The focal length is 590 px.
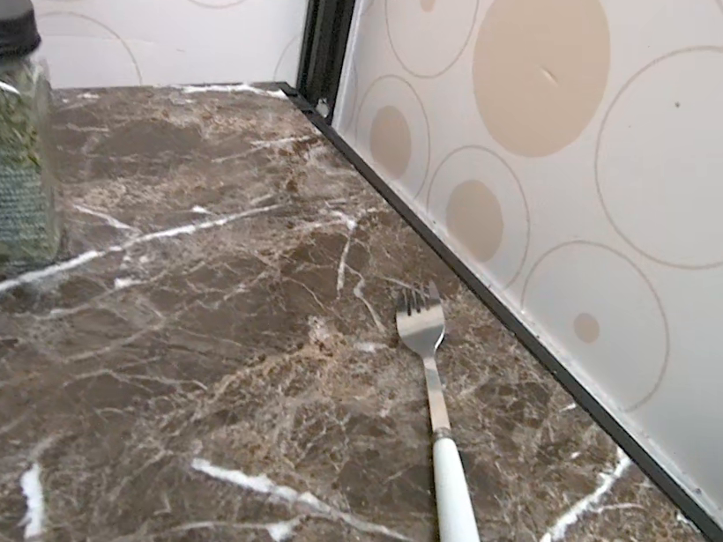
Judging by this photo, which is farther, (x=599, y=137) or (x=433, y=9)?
(x=433, y=9)

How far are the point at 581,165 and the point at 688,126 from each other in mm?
64

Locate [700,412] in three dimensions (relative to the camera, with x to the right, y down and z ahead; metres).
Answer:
(0.183, 0.072, 0.320)

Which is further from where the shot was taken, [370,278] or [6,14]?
[370,278]

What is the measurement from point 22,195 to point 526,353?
249 mm

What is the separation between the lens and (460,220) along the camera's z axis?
0.45 meters

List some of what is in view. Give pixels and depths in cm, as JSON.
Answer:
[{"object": "fork", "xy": [445, 458], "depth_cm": 23.7}]

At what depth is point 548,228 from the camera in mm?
384

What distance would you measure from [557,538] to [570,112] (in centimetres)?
23.0

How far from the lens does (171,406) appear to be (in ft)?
0.78

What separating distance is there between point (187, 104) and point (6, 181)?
20.1 cm

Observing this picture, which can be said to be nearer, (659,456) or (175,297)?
(175,297)

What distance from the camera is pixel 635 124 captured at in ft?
1.07

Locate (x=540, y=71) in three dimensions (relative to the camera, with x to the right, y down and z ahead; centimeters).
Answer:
(11.1, -11.5, 37.2)

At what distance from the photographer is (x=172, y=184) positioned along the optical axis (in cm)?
35.3

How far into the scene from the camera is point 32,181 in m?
0.26

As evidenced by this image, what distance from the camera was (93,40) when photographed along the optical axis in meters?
0.44

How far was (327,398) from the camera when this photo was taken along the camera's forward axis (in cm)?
25.9
